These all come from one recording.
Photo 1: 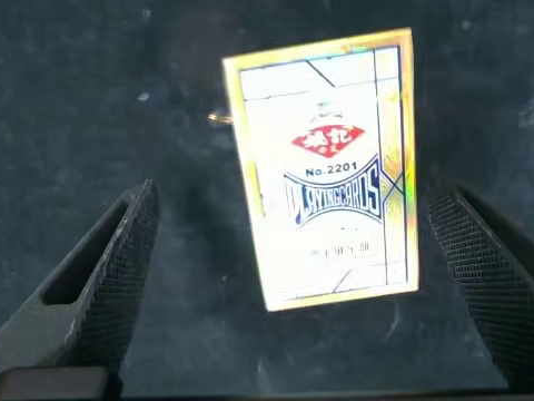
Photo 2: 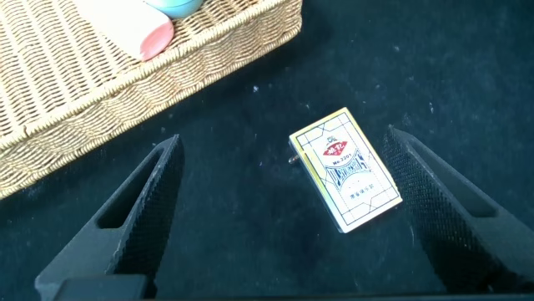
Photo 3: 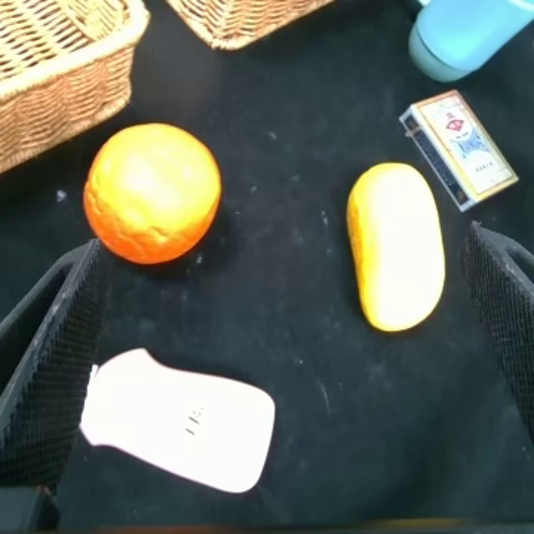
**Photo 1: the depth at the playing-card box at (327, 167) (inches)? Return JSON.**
{"result_in": 5.0}

